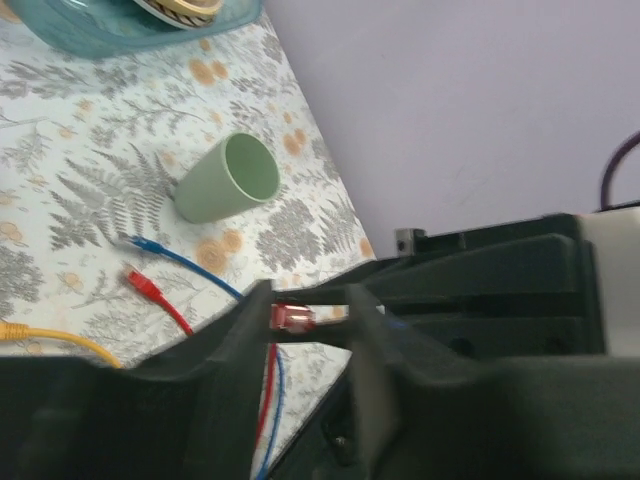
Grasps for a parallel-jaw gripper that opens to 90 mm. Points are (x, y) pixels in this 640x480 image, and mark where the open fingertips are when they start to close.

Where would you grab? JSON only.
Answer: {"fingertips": [[211, 139], [257, 214]]}

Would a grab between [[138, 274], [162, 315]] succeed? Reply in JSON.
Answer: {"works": false, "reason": "finger_hits_object"}

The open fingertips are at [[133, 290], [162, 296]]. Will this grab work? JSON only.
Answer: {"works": false, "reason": "too_narrow"}

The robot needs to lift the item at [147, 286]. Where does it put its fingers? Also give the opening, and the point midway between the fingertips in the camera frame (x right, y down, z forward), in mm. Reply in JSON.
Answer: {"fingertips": [[140, 308], [161, 283]], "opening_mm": 34, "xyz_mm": [-156, 50, 379]}

